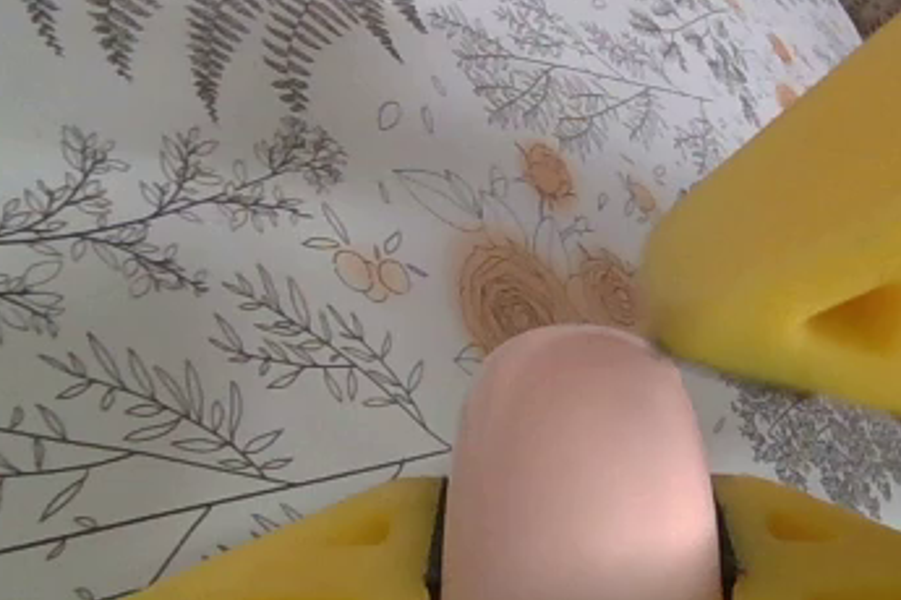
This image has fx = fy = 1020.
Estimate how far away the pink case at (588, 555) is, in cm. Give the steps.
True size ≈ 1.9 cm
Endpoints: (440, 555), (722, 555)
Size in the image = 722 − 440 = 282 px
Distance = focal length × true size / size in the image = 1020 × 1.9 / 282 = 6.9 cm
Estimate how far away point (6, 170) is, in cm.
15.7
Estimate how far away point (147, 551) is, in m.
0.140
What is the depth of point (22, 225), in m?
0.154
